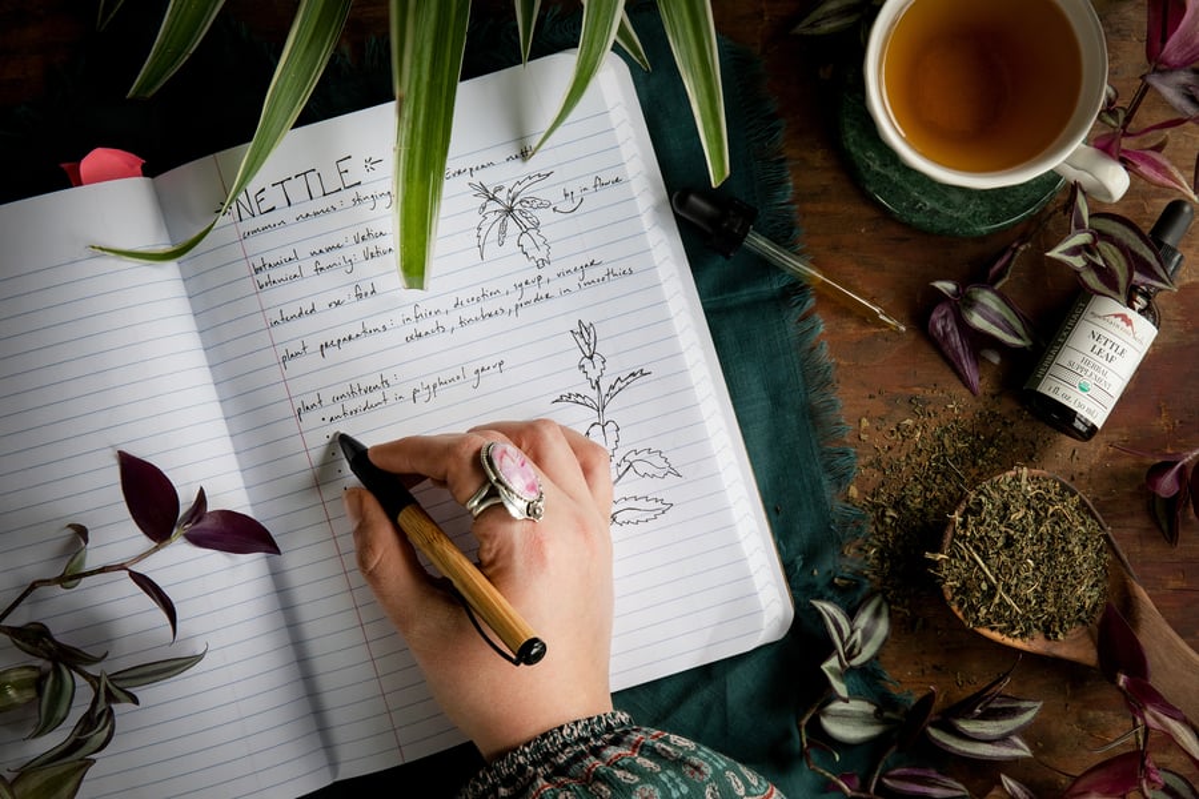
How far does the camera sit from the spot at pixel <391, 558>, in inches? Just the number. 17.6
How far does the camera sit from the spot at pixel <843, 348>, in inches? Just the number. 19.8
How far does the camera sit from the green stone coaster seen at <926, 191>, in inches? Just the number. 19.0
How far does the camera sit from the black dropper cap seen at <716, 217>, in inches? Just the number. 18.9
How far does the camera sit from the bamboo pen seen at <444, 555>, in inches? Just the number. 16.6
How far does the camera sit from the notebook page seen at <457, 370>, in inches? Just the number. 18.9
